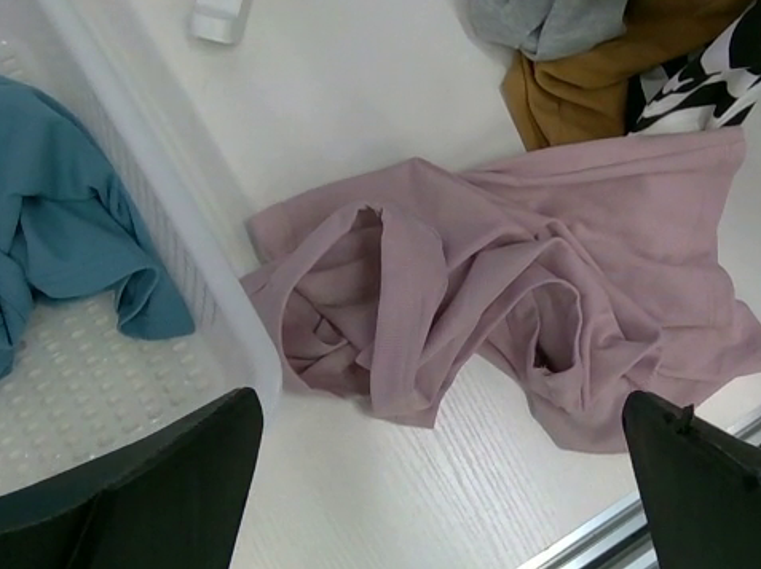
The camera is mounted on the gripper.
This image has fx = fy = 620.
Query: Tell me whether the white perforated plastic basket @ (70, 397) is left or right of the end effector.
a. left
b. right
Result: a.
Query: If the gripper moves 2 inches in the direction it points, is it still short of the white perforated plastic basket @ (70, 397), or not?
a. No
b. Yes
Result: b.
